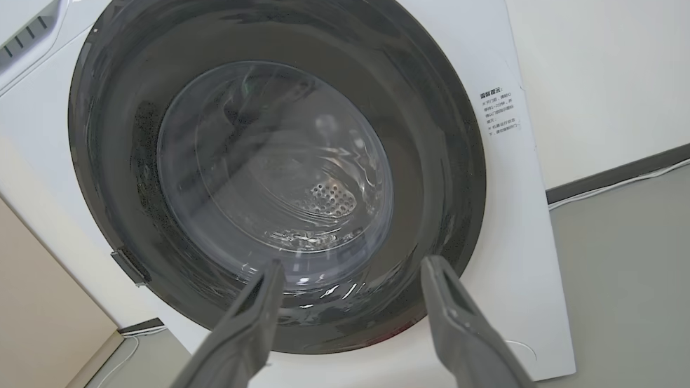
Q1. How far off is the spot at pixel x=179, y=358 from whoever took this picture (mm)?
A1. 1056 mm.

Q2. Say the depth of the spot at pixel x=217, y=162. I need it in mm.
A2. 450 mm.

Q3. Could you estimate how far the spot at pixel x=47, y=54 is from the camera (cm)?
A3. 39.4 cm.

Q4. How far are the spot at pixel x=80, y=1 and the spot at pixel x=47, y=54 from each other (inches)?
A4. 3.2 in.

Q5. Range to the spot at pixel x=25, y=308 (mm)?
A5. 980 mm.

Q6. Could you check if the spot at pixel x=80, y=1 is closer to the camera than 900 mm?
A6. Yes.

